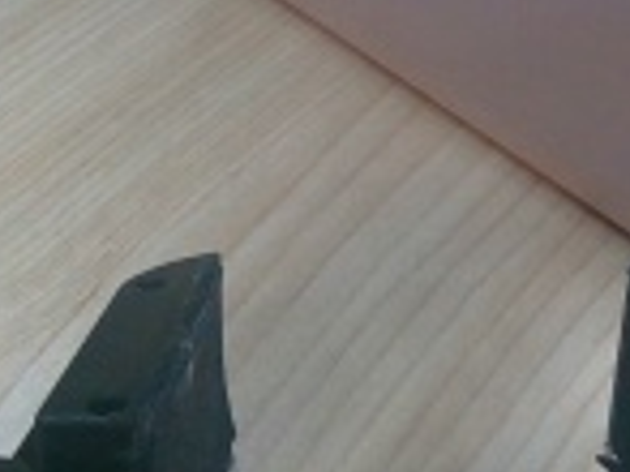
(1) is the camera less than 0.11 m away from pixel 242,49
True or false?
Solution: False
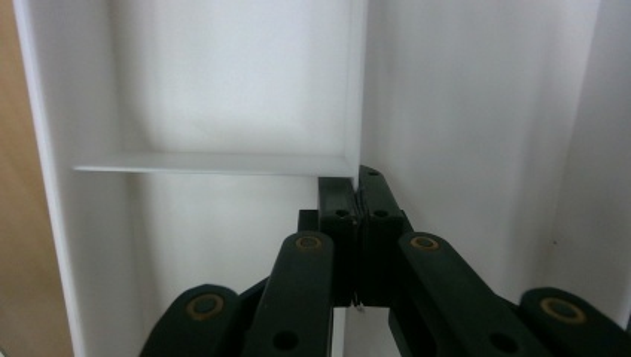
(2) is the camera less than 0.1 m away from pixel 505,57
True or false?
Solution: False
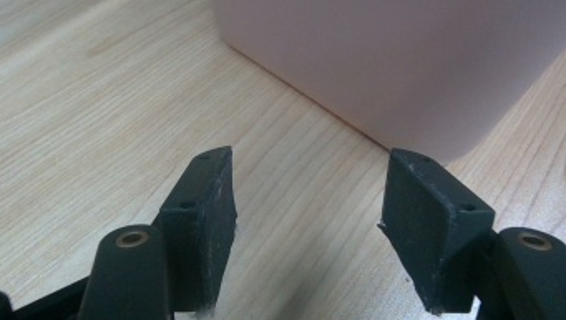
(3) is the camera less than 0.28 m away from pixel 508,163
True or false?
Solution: True
